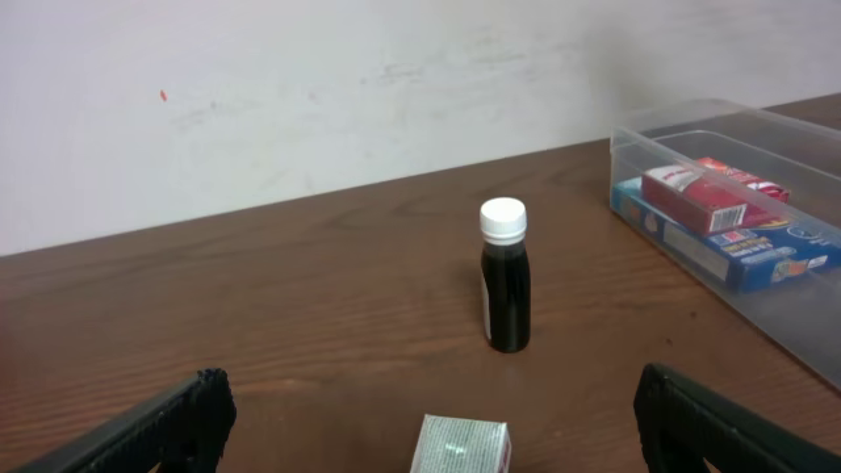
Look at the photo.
Prompt: I'd like to know the width of the white cap. Use centimeters.
Response: 3 centimetres

Prompt: Nearer to camera: the red pack, or the white cap?
Response: the white cap

Prompt: Depth of the container @ (769, 264) from the viewer? Use centimeters.
Response: 28 centimetres

